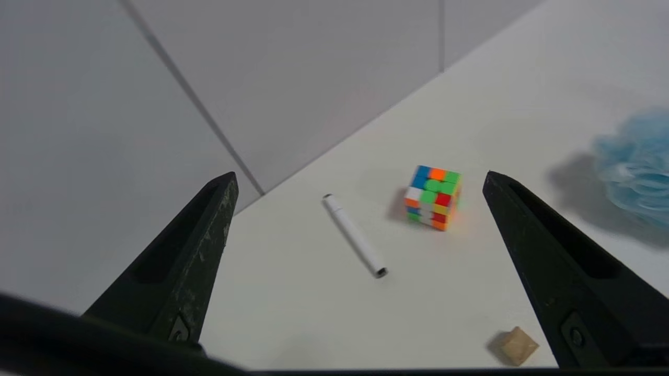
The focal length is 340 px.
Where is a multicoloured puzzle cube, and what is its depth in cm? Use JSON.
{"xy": [432, 197], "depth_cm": 41.2}
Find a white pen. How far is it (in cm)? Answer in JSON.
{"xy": [354, 236], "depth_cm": 47.0}
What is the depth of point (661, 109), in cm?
46.9
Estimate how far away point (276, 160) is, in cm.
55.0
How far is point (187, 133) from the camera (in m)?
0.447
